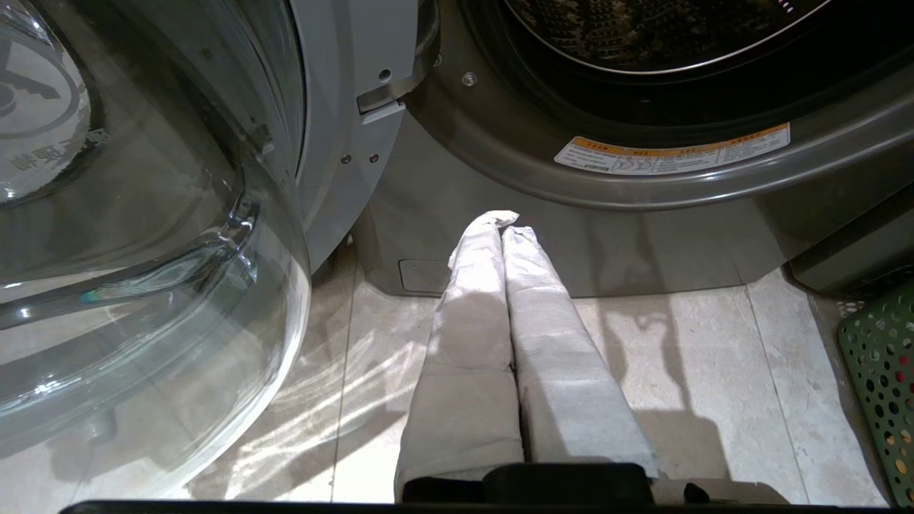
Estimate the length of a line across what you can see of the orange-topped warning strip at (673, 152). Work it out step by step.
Real size ≈ 24.6 cm
Edges: (554, 160), (787, 145)
Size in pixels = sqrt((787 - 554)^2 + (160 - 145)^2) = 233 px
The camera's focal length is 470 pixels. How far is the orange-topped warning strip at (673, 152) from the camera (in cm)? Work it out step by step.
Depth = focal length * real size / size in pixels = 470 * 24.6 / 233 = 49.6 cm
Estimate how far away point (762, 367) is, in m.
0.74
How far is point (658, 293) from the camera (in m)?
0.78
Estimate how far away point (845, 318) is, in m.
0.77
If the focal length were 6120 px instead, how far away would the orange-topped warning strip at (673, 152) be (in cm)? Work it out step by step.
Depth = focal length * real size / size in pixels = 6120 * 24.6 / 233 = 646.1 cm
